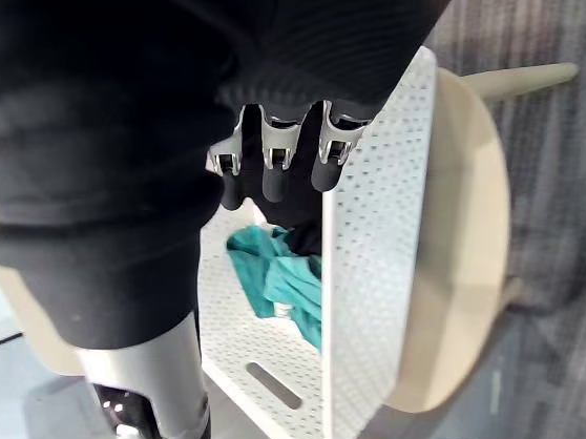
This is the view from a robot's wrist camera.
Estimate, in the real 3D scene, the distance from point x=576, y=165 to point x=400, y=302. Report lengths in meters. approximately 0.440 meters
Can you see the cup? no
At which pixel can you see a teal garment, and how far away, in meters? Answer 'not visible' if you can't see it. x=279, y=273, 0.386 meters
What depth would a depth sensor at the camera report for the perforated wall at x=383, y=184? Report lengths in meters. Answer 'not visible' if you can't see it. approximately 0.238 meters
distance camera point x=87, y=438
Report lengths in meters. approximately 0.442 meters
